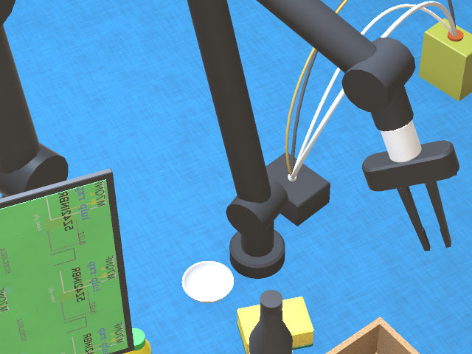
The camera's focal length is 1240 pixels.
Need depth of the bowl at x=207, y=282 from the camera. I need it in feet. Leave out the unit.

6

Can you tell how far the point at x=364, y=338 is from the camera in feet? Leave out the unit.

6

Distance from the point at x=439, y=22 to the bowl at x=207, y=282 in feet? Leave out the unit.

2

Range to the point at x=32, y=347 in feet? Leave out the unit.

5

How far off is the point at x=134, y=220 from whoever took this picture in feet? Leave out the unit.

7

